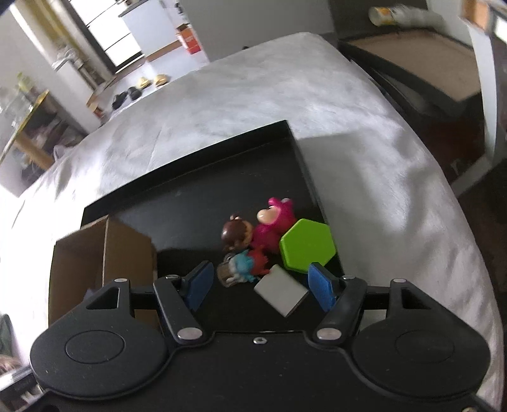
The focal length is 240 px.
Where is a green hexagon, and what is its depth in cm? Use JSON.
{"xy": [307, 243], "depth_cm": 20.9}
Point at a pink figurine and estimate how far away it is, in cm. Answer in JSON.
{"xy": [277, 219], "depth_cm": 25.1}
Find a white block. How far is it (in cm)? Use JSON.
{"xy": [277, 288], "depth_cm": 23.1}
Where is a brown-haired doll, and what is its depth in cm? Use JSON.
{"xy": [236, 232], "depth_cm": 25.2}
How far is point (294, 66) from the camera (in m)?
0.428
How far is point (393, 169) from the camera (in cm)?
25.4
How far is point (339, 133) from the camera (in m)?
0.311
